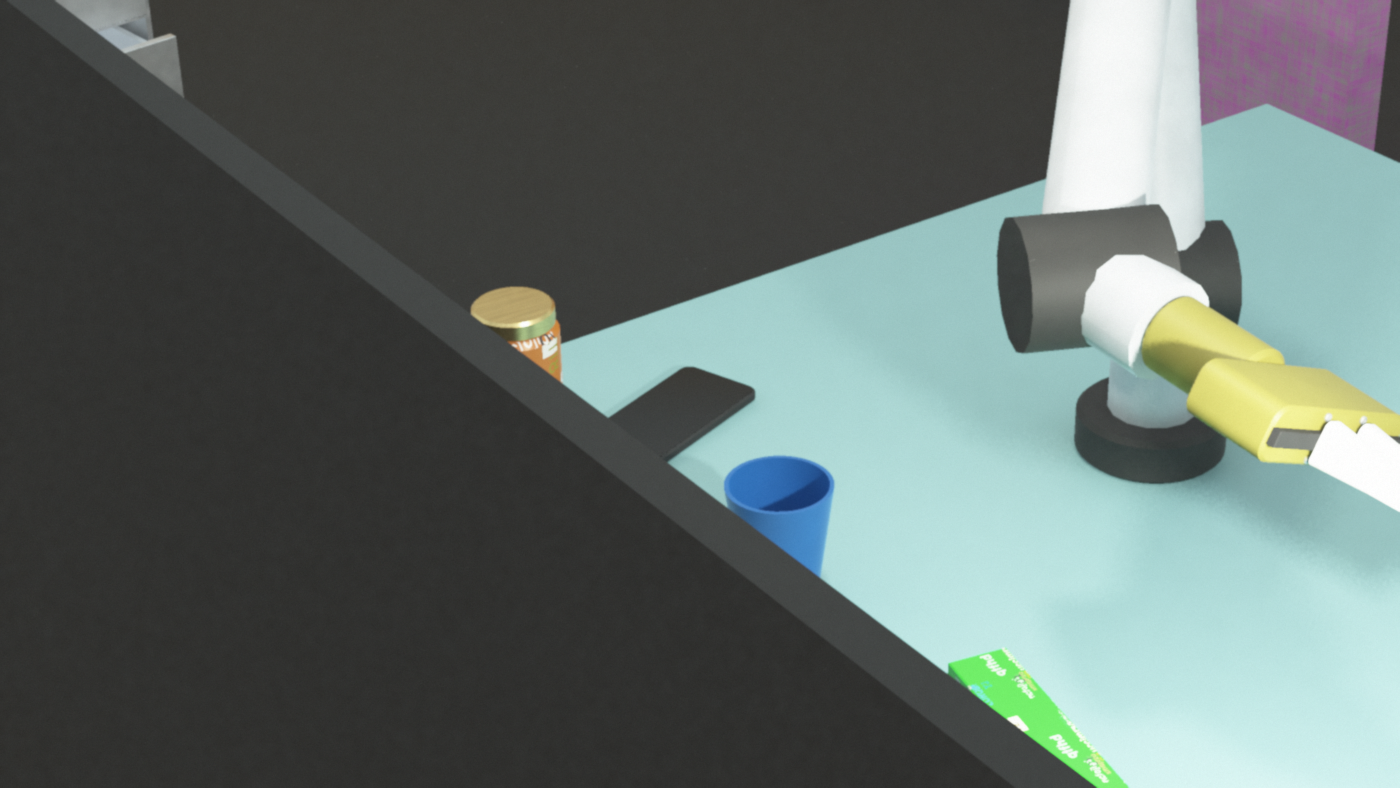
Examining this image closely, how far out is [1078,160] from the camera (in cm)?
160.6

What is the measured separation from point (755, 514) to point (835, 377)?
1.110ft

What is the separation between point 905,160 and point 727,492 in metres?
2.549

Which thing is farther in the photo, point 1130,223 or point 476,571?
point 1130,223

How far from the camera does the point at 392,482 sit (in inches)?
44.35

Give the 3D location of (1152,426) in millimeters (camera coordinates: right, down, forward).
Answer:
(322, 23, 1888)

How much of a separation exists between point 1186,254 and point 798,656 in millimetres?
1016

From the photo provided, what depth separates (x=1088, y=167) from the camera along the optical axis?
1.599 meters

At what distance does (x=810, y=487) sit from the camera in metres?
1.768

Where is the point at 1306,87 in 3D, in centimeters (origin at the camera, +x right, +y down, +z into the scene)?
(85.3, -43.1, 373.6)

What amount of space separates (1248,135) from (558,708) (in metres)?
1.497

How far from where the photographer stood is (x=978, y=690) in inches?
60.01

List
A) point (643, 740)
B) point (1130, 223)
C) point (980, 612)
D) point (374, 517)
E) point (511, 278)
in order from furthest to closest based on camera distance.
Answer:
point (511, 278)
point (980, 612)
point (1130, 223)
point (374, 517)
point (643, 740)

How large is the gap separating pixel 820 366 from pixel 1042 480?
0.229 m

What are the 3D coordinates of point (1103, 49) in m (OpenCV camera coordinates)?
(0.251, -0.215, 1.654)

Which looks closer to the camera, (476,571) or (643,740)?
(643,740)

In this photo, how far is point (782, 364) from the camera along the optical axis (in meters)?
2.052

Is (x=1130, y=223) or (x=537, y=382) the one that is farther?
(x=1130, y=223)

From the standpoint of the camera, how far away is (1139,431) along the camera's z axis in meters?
1.885

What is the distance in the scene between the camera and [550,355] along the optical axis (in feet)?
6.156

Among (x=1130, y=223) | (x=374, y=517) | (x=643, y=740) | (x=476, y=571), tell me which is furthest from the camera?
(x=1130, y=223)

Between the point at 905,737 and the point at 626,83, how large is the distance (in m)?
3.741

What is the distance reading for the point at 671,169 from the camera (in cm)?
421.6
